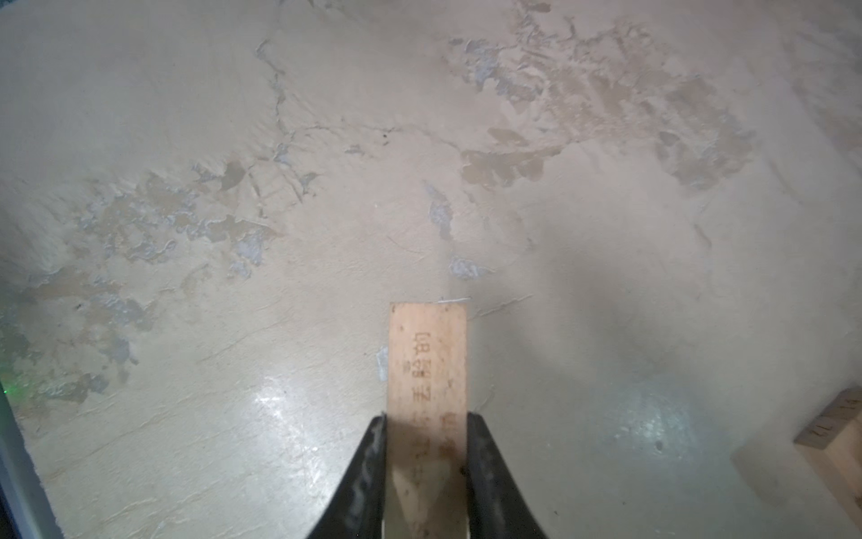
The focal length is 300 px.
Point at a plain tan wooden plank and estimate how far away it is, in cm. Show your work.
Location: (426, 401)
Opposite edges: (387, 421), (465, 421)
Apparent size = 465 - 387 = 78 px
Physical size ≈ 2.3 cm
Depth = focal length × physical size / apparent size = 300 × 2.3 / 78 = 8.8 cm
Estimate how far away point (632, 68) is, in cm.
23.6
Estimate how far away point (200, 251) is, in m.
0.189
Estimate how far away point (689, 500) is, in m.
0.167
